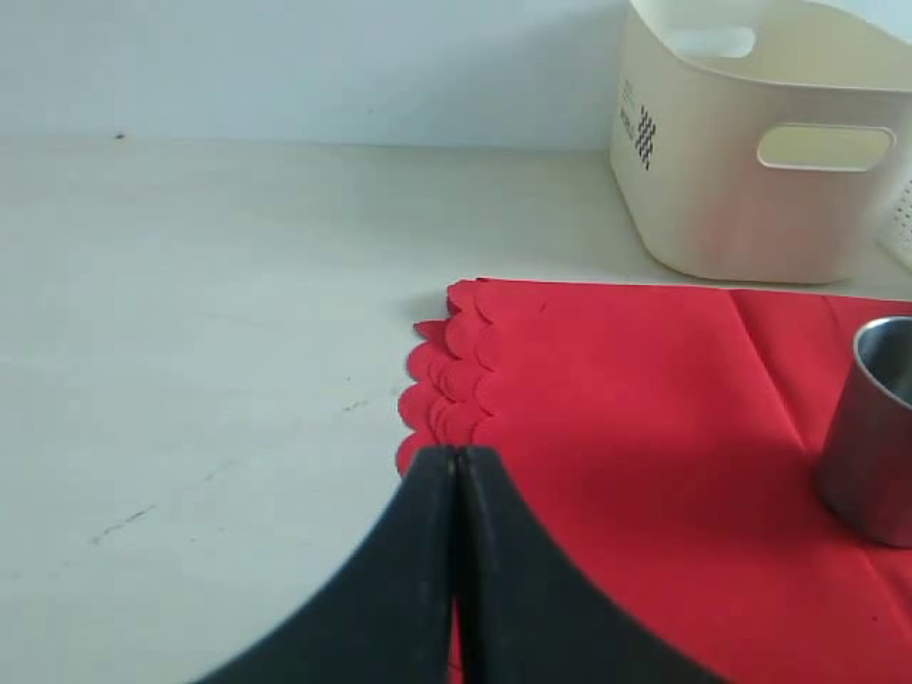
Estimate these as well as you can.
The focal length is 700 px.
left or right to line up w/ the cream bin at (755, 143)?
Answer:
right
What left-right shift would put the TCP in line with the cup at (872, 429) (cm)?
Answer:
16.5 right
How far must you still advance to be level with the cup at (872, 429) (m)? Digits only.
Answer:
0.146
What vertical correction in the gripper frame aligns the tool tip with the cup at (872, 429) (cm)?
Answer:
7.1 down
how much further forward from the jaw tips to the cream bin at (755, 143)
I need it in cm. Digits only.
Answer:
33.2
